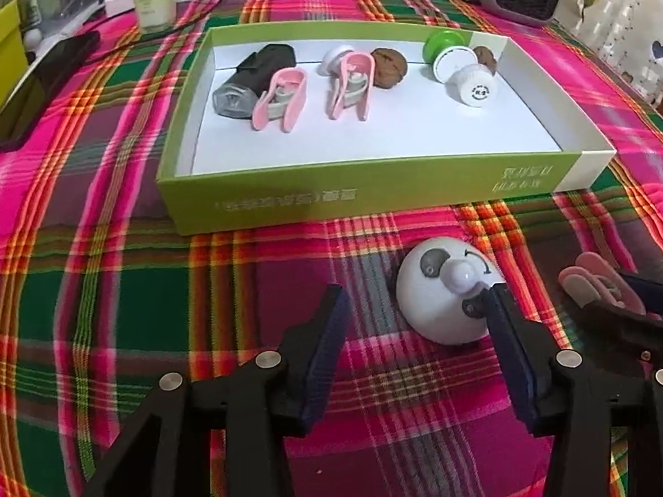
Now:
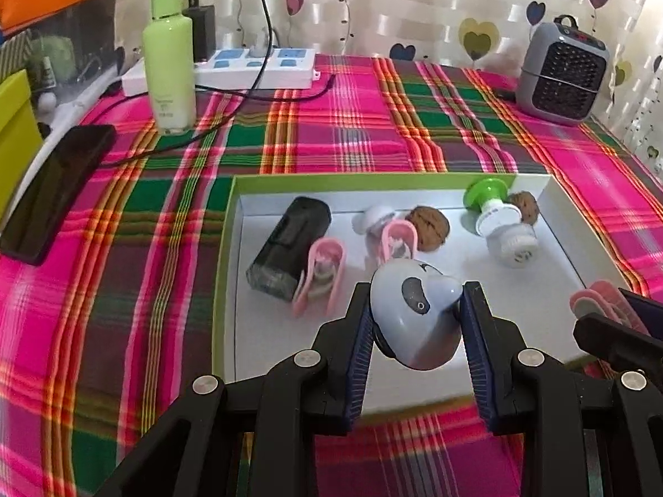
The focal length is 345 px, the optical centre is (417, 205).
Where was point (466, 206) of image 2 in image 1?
[425, 60]
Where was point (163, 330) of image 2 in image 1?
[128, 160]
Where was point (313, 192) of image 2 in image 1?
[281, 41]
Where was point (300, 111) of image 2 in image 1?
[272, 4]
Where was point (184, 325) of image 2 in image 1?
[149, 152]
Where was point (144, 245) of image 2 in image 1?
[121, 105]
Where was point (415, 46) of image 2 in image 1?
out of view
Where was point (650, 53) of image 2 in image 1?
out of view
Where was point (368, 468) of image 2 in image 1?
[315, 265]
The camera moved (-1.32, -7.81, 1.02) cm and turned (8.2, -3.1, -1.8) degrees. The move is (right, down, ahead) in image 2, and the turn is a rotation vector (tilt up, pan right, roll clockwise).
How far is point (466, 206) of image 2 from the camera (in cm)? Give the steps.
Match in image 1: (425, 60)
Lens distortion: too large to triangulate
Depth: about 25.8 cm
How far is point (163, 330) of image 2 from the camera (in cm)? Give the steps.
Match in image 1: (128, 160)
Lens distortion: too large to triangulate
Depth: about 14.3 cm
